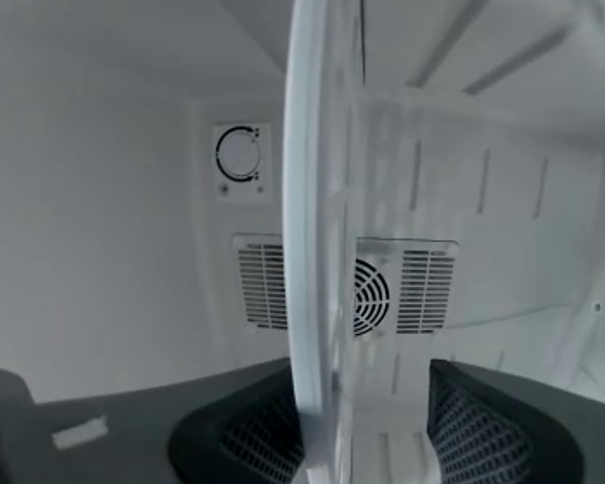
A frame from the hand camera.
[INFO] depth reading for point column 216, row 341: 281mm.
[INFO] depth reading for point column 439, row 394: 77mm.
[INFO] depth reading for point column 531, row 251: 178mm.
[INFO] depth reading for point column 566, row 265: 169mm.
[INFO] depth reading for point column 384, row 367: 248mm.
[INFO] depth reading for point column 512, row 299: 196mm.
